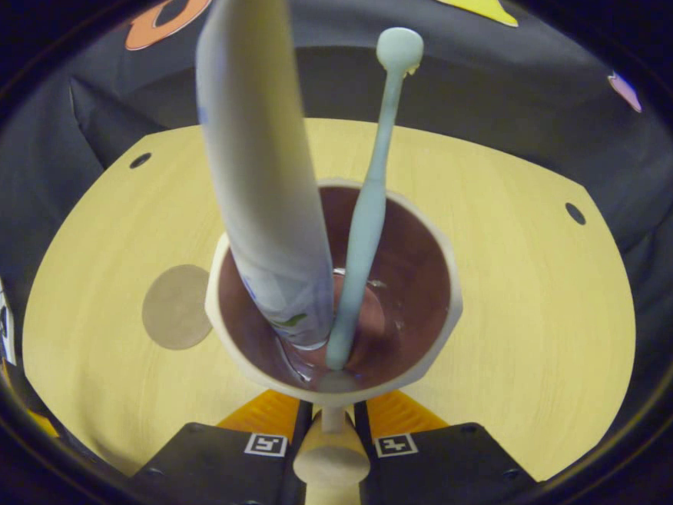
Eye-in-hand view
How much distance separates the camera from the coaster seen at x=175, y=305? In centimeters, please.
18.8 centimeters
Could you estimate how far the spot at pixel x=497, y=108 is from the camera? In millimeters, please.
268 millimeters
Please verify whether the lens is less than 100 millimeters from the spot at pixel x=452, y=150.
no
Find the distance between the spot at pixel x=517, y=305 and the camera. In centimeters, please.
18.9 centimeters
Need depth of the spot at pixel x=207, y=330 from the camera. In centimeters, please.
17.9 centimeters
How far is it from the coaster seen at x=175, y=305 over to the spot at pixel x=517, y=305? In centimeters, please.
32.7 centimeters
